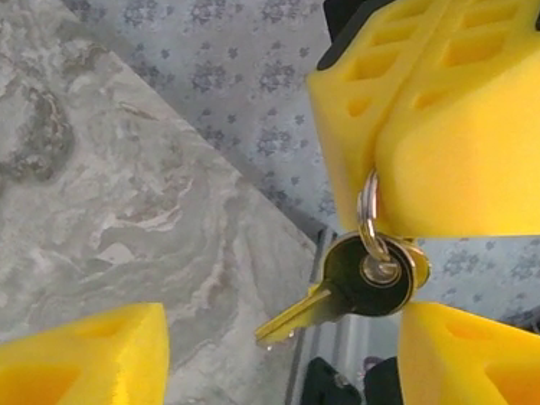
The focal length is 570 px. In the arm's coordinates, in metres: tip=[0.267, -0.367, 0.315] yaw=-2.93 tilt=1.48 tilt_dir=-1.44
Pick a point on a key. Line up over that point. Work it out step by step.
Key: pixel (346, 291)
Where the gripper would land: (282, 333)
Offset right in the image ≈ 0.005 m
Offset up in the image ≈ 0.005 m
Image right, in the arm's axes = (cos(yaw), sin(yaw)) = (cos(-2.93), sin(-2.93)) = (-0.978, -0.210)
Image up, in the arm's axes = (-sin(yaw), cos(yaw)) = (0.210, -0.978)
Move = offset right × image right + offset up × image up = 0.005 × (-0.978, -0.210) + 0.005 × (0.210, -0.978) = (-0.004, -0.006) m
New position = tip + move = (0.267, -0.367) + (-0.004, -0.006) = (0.263, -0.373) m
Length of the move = √((-0.004)² + (-0.006)²) = 0.007 m
Lined up before the move (within 0.02 m)? 0.007 < 0.02, so yes
